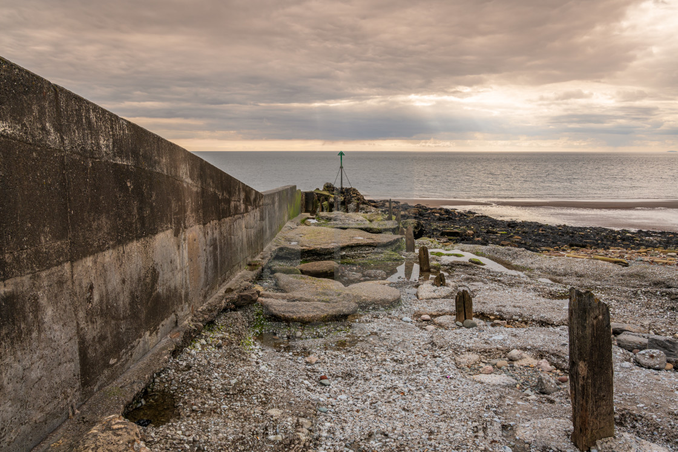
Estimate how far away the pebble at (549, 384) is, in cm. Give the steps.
Edges: (544, 372), (544, 394)
Real span ~ 20.5 cm
Span in pixels = 394 - 372 = 22 px
Focal length ~ 420 px
Distance = focal length * real span / span in pixels = 420 * 20.5 / 22 = 391.4 cm
